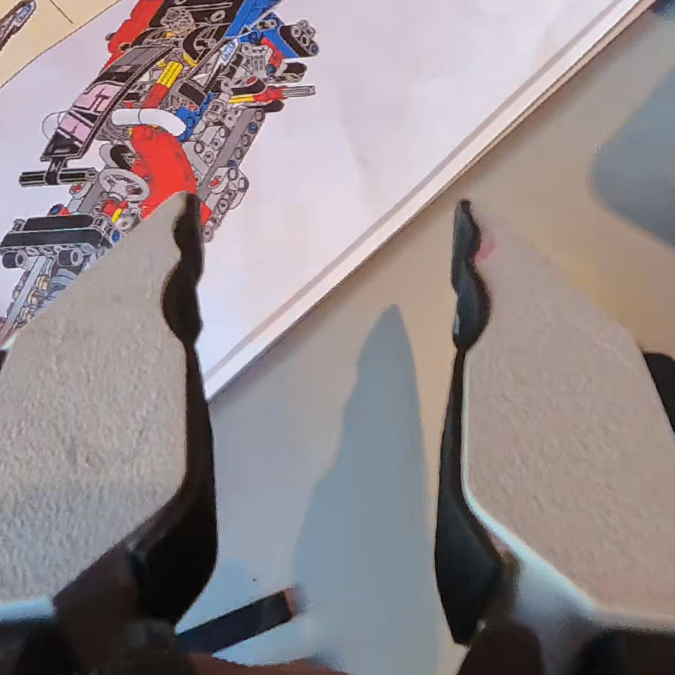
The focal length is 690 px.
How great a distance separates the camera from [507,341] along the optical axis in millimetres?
95

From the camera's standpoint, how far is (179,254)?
4.35 inches

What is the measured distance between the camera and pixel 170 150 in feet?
0.709

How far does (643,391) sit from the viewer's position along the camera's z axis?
0.087 meters

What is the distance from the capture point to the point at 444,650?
19.3cm

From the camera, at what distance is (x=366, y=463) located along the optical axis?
0.202m
